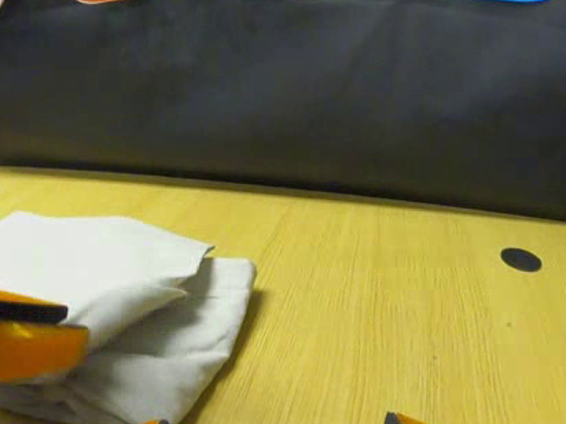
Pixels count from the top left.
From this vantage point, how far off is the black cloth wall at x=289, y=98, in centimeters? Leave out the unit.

55

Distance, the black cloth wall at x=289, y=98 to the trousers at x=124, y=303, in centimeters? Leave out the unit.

38

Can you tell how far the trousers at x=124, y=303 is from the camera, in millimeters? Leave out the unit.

271

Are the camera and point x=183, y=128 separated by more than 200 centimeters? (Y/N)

N

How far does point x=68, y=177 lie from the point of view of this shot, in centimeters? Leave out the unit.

72

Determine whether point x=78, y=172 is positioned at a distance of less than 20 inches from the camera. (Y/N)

N

